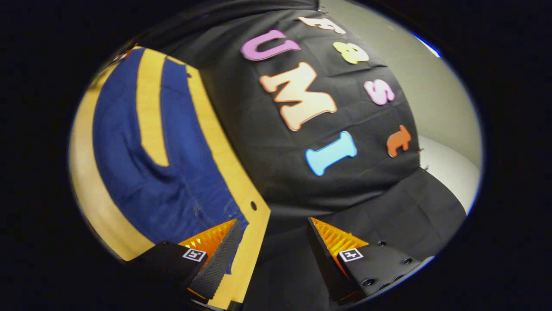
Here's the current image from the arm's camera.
Input: camera to the point at (x=321, y=74) distance pls
Output: 534 mm.
Input: dist the point at (x=184, y=95) to the point at (x=301, y=245)?
Output: 1127 mm.
Input: Which one is less deep in the scene, the point at (x=385, y=125) or the point at (x=301, y=245)?
Output: The point at (x=385, y=125).
Input: What's the camera depth reading for the point at (x=199, y=76)?
Output: 601 mm.
